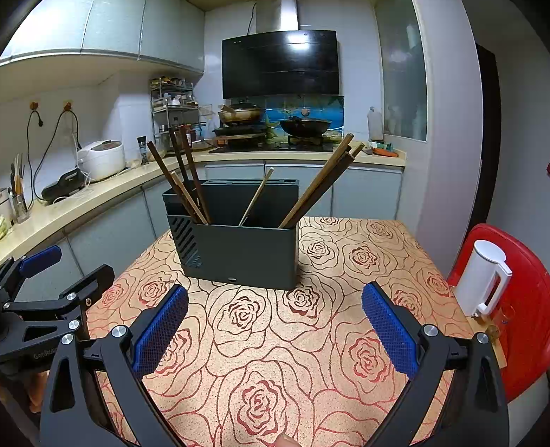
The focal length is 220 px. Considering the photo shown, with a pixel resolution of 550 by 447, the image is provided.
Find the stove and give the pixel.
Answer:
(277,146)

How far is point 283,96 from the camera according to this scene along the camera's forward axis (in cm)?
142.9

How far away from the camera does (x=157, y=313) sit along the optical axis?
8.1 cm

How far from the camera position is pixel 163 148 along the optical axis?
1299 millimetres

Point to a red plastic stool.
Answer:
(526, 311)

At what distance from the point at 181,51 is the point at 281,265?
1665 mm

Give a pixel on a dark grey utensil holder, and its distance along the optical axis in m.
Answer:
[241, 251], 0.322 m

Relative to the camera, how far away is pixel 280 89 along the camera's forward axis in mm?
1312

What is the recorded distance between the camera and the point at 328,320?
0.28 metres

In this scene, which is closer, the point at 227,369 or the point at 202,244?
the point at 227,369

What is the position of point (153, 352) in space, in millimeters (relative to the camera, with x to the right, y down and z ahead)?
(-51, 53, 68)

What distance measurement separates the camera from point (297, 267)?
0.37m

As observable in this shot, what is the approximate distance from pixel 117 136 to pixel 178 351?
1330 millimetres

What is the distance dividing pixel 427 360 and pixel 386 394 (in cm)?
19.9

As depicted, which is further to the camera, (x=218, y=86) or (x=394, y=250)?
(x=218, y=86)

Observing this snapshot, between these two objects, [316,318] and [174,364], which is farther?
[316,318]

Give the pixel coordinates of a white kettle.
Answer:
[482, 276]

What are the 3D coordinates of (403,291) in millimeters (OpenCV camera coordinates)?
(220, 116, 310)

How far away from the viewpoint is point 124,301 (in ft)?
0.99

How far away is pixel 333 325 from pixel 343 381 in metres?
0.09

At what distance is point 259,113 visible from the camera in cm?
128.1
